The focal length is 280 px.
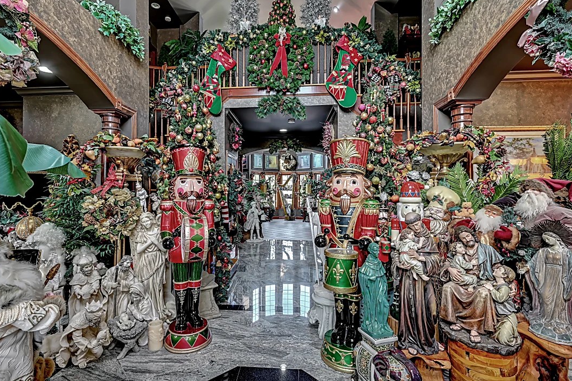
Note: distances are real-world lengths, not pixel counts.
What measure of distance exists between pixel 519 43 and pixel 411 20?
6.27 m

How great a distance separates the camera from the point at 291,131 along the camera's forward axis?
931 centimetres

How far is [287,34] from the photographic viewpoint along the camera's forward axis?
16.7 feet

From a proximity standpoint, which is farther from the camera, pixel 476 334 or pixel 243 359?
pixel 243 359

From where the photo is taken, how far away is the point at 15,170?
0.71 metres

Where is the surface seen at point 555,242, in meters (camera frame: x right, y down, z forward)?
(1.73, 0.34, 1.92)

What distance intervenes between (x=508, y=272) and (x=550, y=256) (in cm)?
26

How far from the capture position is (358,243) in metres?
2.66

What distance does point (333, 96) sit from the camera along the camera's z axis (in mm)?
5286

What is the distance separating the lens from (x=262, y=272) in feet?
17.4

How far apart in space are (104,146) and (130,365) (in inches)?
87.7

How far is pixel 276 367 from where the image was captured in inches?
97.4

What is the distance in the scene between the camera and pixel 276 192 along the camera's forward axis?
46.6 feet

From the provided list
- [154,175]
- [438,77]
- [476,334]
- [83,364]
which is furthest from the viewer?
[438,77]

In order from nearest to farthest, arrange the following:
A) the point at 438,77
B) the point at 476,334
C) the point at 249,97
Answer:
the point at 476,334, the point at 438,77, the point at 249,97

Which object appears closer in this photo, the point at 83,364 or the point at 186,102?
the point at 83,364

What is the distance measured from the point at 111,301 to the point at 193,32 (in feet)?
17.3

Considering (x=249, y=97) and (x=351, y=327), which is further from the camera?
(x=249, y=97)

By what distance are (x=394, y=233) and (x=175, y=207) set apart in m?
2.04

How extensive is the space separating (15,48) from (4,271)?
981mm

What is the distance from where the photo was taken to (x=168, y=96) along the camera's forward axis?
196 inches

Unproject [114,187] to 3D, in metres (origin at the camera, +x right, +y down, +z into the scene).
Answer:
(-1.87, -0.03, 2.95)

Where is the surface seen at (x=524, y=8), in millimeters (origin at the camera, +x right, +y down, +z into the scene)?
(2300, -1759, 2934)
